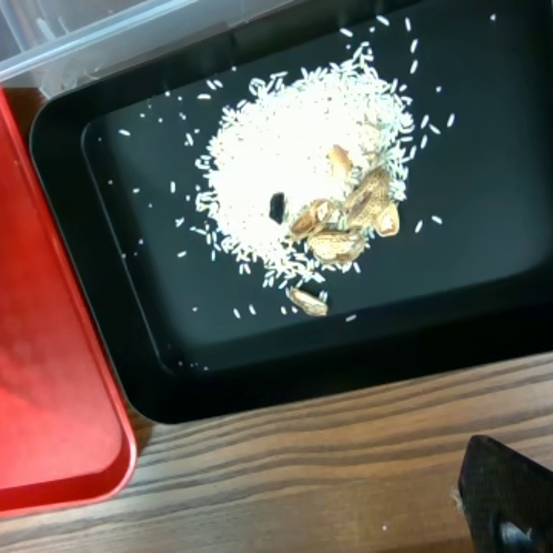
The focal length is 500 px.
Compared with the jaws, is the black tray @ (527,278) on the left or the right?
right
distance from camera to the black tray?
around 0.27 m
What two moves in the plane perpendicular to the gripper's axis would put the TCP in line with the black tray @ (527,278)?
right by 0.16 m, then down by 0.04 m
